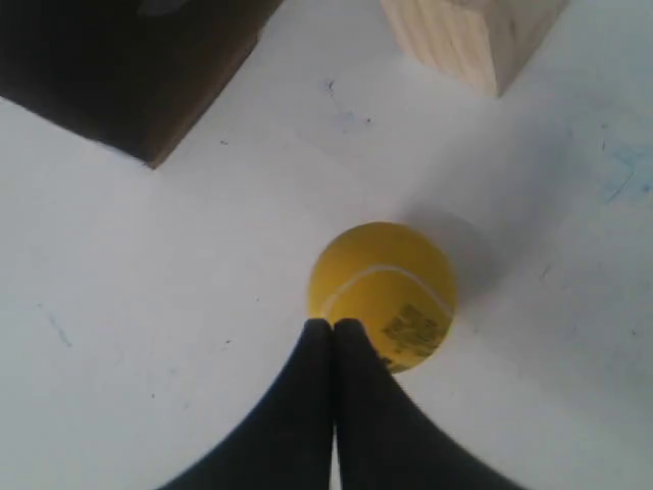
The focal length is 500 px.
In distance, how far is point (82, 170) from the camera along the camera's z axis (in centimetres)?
33.7

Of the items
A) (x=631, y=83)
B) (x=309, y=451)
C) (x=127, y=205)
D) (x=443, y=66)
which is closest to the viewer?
(x=309, y=451)

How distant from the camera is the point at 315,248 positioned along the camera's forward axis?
0.828 ft

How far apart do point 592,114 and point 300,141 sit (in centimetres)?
14.1

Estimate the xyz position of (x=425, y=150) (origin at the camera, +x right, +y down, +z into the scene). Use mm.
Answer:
(49, -35, 246)

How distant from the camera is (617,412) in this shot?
0.185 meters

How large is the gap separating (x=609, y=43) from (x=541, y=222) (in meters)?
0.088

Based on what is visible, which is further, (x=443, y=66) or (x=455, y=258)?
(x=443, y=66)

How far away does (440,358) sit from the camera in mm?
214

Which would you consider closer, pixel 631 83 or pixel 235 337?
pixel 631 83

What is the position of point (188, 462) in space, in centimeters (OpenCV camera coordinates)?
(-6.6, 11.5, 24.3)

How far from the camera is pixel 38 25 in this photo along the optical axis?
231 millimetres

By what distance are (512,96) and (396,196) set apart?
0.071 metres

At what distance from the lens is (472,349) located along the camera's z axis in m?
0.210

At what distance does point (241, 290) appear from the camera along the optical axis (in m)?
0.262

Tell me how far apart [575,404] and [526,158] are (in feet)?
0.338

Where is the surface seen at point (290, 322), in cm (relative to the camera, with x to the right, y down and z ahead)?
(-1.7, 4.9, 24.6)

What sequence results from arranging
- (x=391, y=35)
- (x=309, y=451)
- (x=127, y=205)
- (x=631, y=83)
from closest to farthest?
(x=309, y=451) → (x=631, y=83) → (x=391, y=35) → (x=127, y=205)

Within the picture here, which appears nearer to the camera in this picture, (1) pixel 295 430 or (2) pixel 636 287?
(1) pixel 295 430

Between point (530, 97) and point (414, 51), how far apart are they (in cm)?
6.0

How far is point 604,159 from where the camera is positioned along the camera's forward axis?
0.213 m

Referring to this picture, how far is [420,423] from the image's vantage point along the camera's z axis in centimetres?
7.5

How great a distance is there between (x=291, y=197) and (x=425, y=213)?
7.3 centimetres
